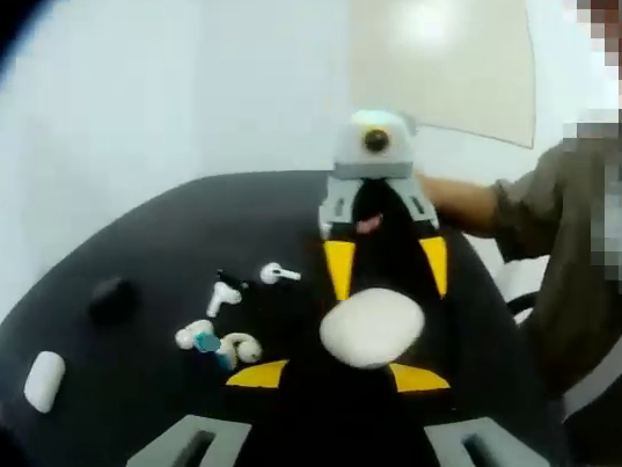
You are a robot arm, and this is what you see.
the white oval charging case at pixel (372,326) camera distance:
5 in
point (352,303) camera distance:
6 in
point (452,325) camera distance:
6 in
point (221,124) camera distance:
28 in
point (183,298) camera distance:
8 in
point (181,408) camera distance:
4 in
